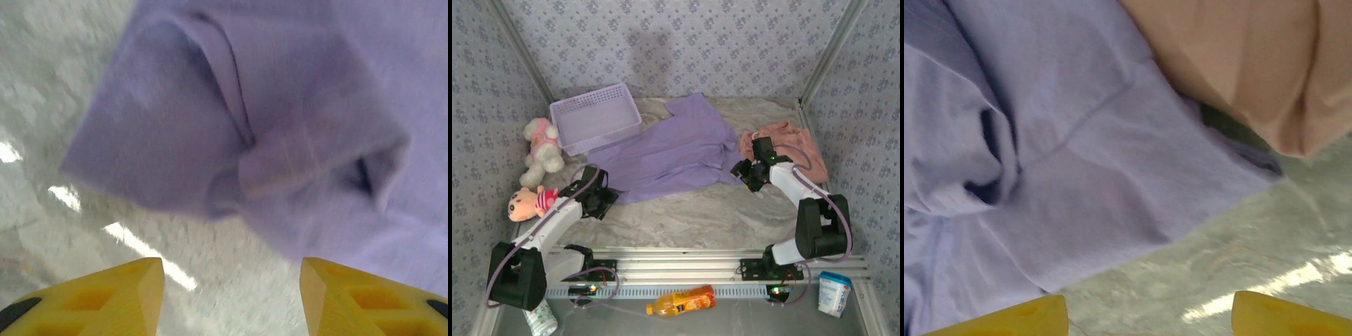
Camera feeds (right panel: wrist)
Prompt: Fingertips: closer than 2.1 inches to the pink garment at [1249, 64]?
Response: No.

